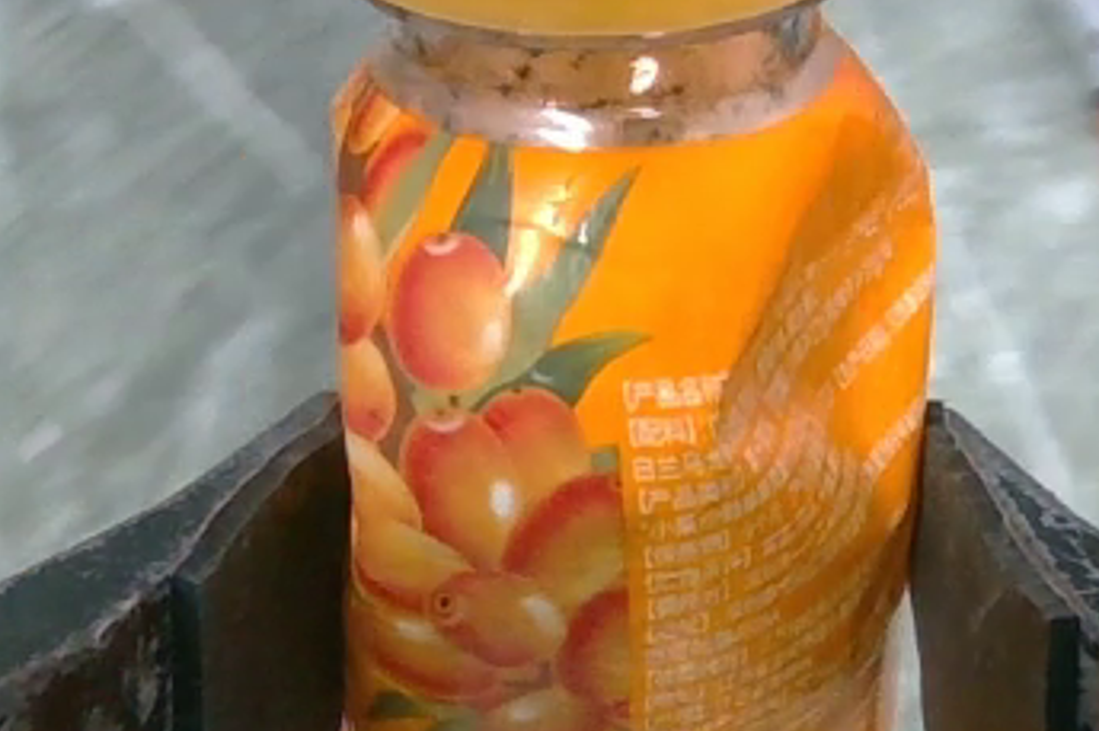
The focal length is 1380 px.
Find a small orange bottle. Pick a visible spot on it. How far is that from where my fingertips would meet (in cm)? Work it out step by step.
Where the fingertips would meet: at (645, 433), depth ≈ 14.9 cm
Small orange bottle: at (634, 189), depth ≈ 9.9 cm
Forward = object depth - fingertip depth = 9.9 - 14.9 = -5.0 cm
Right of the fingertips ≈ 0.1 cm
Down from the fingertips ≈ -2.3 cm
Straight-line distance = √(forward² + right² + down²) = √((-5.0)² + 0.1² + (-2.3)²) = 5.5 cm
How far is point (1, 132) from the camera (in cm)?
38.4
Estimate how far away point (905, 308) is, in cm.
12.0
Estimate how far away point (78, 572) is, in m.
0.094
